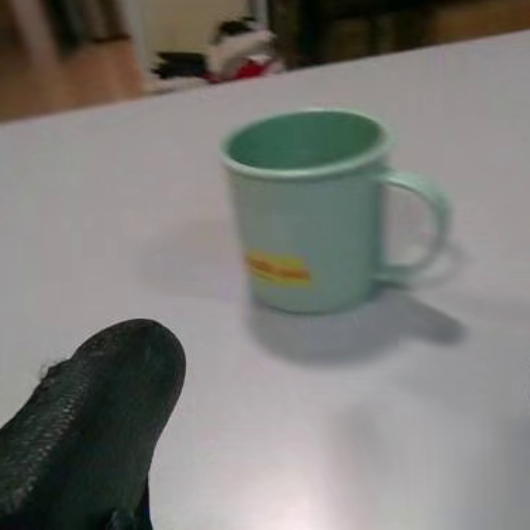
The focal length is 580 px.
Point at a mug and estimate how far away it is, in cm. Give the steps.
Location: (326, 251)
Endpoints: (239, 227), (435, 185)
Apparent size = √((435 − 239)² + (227 − 185)²) = 200 px
Actual size ≈ 9.3 cm
Depth = focal length × actual size ÷ apparent size = 580 × 9.3 ÷ 200 = 27.0 cm
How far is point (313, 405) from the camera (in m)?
0.25
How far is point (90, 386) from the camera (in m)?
0.07
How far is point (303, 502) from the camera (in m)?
0.21
